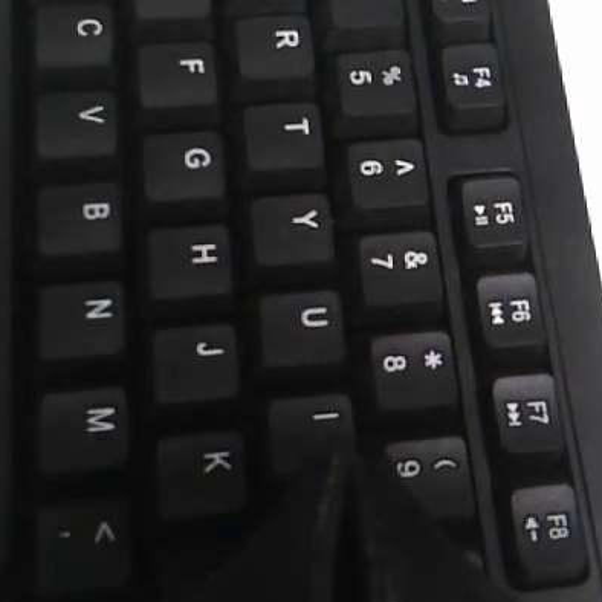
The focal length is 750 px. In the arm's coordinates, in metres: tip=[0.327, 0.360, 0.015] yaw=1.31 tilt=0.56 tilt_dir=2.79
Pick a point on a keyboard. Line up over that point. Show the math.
Keyboard: pixel (239, 240)
Where the gripper would land: (344, 546)
Offset right in the picture ≈ -0.020 m
Offset up in the picture ≈ 0.055 m
Picture right, in the arm's axes = (cos(yaw), sin(yaw)) = (cos(1.31), sin(1.31)) = (0.258, 0.966)
Picture up, in the arm's axes = (-sin(yaw), cos(yaw)) = (-0.966, 0.258)
Move = offset right · picture right + offset up · picture up = -0.020 · (0.258, 0.966) + 0.055 · (-0.966, 0.258) = (-0.058, -0.005) m
Target = tip + move = (0.327, 0.360) + (-0.058, -0.005) = (0.269, 0.355) m
Length of the move = √((-0.058)² + (-0.005)²) = 0.058 m
Already lined up (within 0.02 m)? 0.058 ≥ 0.02, so no
